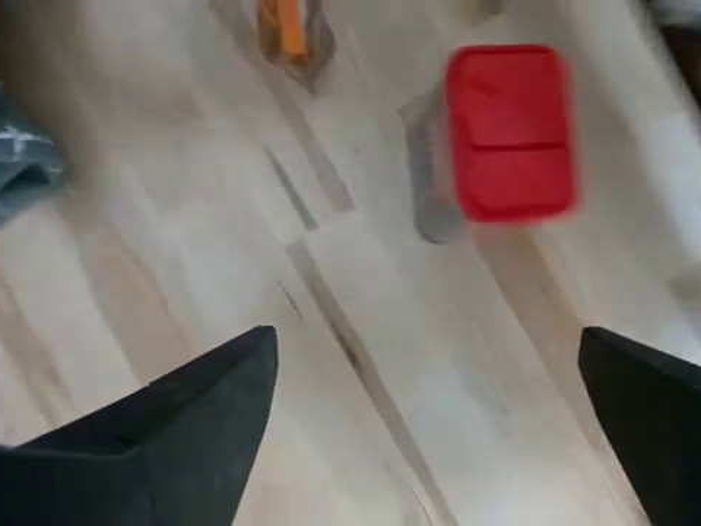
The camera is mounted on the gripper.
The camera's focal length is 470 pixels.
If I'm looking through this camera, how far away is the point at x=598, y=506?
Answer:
About 24.2 centimeters.
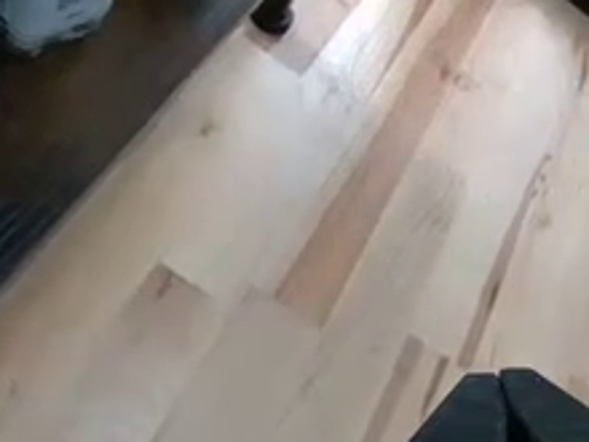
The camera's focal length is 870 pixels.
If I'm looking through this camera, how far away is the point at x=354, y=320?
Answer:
About 47.5 centimeters.
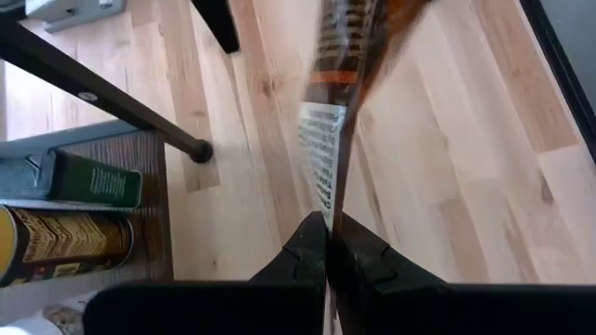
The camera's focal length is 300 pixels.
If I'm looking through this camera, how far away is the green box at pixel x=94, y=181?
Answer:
About 20.4 centimeters.
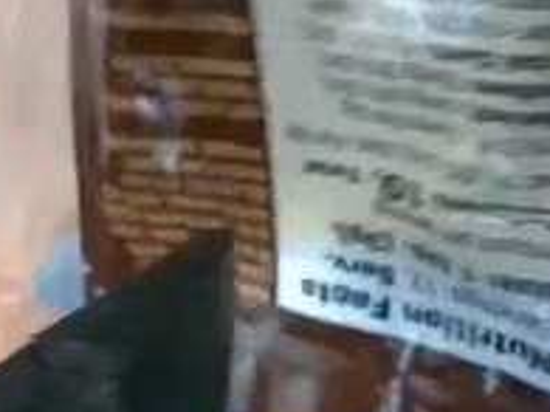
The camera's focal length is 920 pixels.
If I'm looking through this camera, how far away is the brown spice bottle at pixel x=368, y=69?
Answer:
About 8.9 centimeters.
